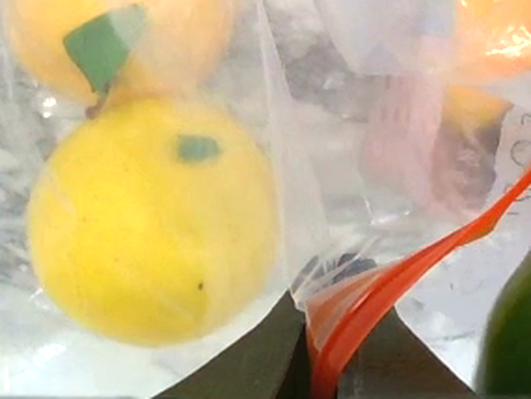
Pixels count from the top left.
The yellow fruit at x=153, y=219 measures 7.5 cm across.
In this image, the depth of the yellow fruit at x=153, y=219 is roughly 21.5 cm.
